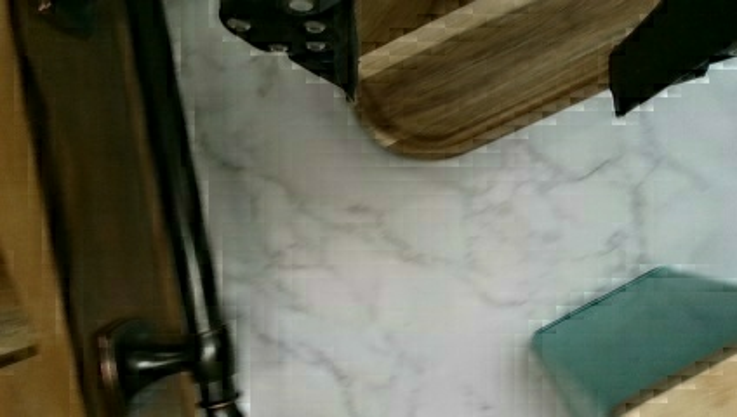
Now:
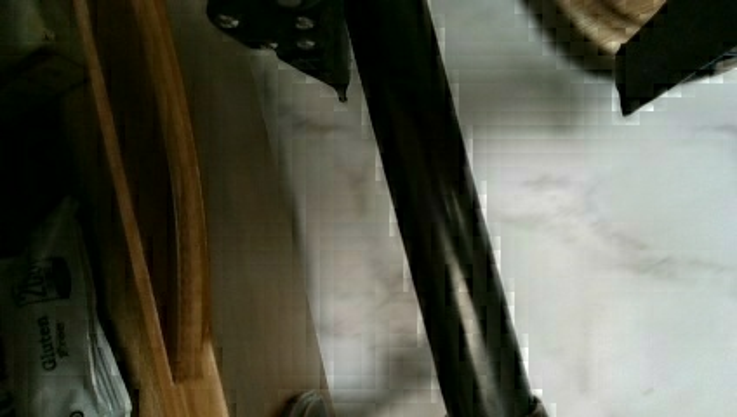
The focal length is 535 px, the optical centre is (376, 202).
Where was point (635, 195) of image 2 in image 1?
[405, 218]
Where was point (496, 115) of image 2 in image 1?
[333, 168]
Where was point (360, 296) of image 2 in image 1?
[253, 265]
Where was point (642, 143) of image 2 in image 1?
[411, 189]
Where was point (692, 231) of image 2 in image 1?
[435, 240]
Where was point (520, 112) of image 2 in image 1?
[346, 167]
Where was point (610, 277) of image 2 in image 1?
[389, 262]
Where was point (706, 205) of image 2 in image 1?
[443, 226]
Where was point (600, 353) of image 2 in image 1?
[380, 303]
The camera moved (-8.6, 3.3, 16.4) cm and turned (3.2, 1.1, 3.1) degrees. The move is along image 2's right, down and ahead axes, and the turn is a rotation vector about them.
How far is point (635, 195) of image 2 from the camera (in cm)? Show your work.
Same point in image 1: (405, 218)
Lens distortion: small
With the camera's turn undone = (405, 218) rotated by (-3.2, -1.1, -3.1) degrees = (396, 247)
Disparity in x = 396 - 635 = -239 px
Pixels from centre = 396 - 376 = 20 px
Depth = (focal length × move right - pixels from centre × move ahead) / disparity = (535 × (-8.6) - 20 × 16.4) / (-239) = (-4601 - 328) / (-239) = -4929 / (-239) = 20.6 cm
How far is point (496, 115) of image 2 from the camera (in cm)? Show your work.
Same point in image 1: (333, 168)
Lens distortion: small
With the camera's turn undone = (333, 168) rotated by (-3.2, -1.1, -3.1) degrees = (322, 201)
Disparity in x = 322 - 496 = -174 px
Pixels from centre = 322 - 376 = -54 px
Depth = (focal length × move right - pixels from centre × move ahead) / disparity = (535 × (-8.6) - (-54) × 16.4) / (-174) = (-4601 - (-885.6)) / (-174) = -3715.4 / (-174) = 21.4 cm
